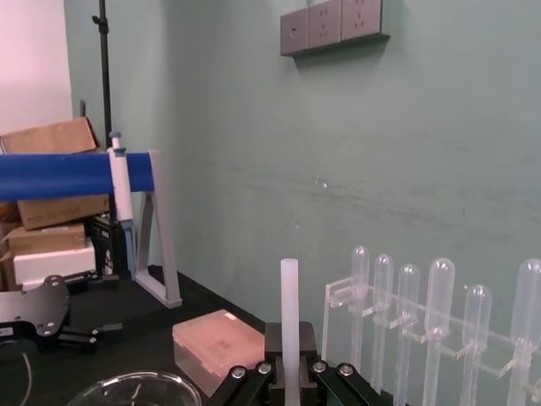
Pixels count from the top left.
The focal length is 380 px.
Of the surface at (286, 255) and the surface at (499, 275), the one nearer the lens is the surface at (499, 275).
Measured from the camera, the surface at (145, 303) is 26.8 in away.
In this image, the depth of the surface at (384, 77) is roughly 27.5 in.
